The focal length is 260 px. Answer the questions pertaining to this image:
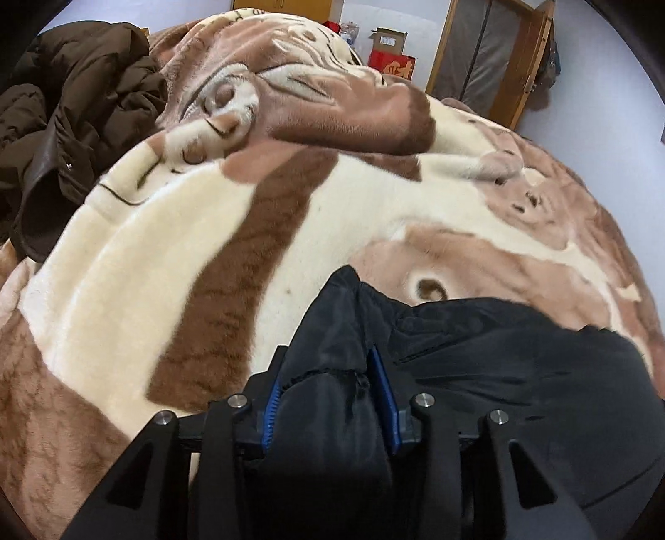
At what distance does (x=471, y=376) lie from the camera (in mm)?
131

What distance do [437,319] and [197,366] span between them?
163 millimetres

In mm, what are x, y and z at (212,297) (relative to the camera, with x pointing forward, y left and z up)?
(176, 87, -9)

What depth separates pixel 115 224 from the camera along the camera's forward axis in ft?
0.610

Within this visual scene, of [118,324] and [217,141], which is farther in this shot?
[217,141]

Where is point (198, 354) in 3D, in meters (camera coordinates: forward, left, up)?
(0.150, 0.087, -0.045)

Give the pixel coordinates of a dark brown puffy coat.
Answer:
(75,124)

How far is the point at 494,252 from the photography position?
245 millimetres

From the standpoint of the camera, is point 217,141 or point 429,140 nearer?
point 217,141

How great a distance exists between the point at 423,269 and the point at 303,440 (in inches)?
7.18

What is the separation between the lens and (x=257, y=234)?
21.3cm

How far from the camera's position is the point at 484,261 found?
0.771ft

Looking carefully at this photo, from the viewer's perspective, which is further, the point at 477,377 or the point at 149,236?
the point at 149,236

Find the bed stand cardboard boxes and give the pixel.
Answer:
[390, 54]

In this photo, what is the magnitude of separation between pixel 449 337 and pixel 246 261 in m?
0.160

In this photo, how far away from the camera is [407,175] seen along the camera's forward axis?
319mm

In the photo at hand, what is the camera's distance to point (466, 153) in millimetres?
360

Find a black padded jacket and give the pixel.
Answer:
(519,357)

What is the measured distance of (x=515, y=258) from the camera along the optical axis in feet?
0.798

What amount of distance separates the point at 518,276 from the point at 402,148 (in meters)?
0.258
